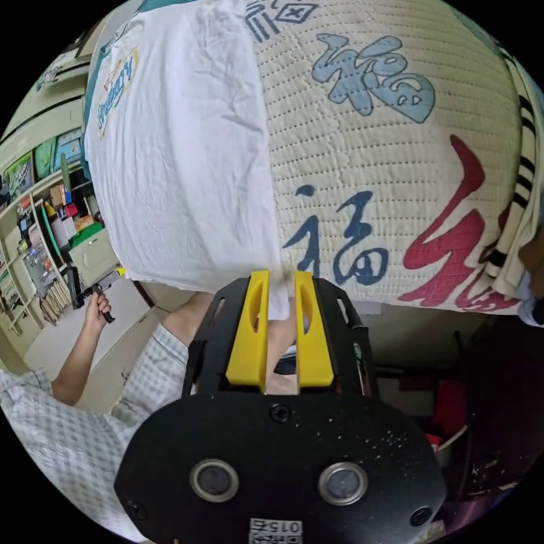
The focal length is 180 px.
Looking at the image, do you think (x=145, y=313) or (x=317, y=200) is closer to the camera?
(x=317, y=200)

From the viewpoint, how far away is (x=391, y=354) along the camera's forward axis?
0.924 metres

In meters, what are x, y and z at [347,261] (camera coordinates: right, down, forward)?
(0.077, -0.011, 0.171)

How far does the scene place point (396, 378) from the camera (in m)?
0.919

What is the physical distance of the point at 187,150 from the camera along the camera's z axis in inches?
6.33

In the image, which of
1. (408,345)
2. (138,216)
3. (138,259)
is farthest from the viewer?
(408,345)

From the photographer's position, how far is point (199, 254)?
0.254 m

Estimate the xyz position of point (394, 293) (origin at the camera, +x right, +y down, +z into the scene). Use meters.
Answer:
(0.137, 0.024, 0.169)

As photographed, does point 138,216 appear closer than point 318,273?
No

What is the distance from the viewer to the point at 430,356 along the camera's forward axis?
76.0 cm

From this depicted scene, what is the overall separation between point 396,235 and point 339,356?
0.419 feet

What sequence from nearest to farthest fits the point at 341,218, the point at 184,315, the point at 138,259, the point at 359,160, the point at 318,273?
the point at 359,160 < the point at 341,218 < the point at 318,273 < the point at 138,259 < the point at 184,315

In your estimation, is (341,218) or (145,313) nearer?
(341,218)

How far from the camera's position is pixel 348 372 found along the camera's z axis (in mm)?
57

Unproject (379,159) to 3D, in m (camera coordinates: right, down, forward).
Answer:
(0.082, -0.089, 0.107)

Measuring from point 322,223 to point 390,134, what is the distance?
0.331ft

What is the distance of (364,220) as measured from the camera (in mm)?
141

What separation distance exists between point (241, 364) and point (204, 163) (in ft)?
0.634

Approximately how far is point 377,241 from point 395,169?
0.217ft

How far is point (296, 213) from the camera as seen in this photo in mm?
173

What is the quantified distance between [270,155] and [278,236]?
8.4 centimetres

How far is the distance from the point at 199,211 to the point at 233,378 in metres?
0.198

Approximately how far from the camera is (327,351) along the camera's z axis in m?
0.066
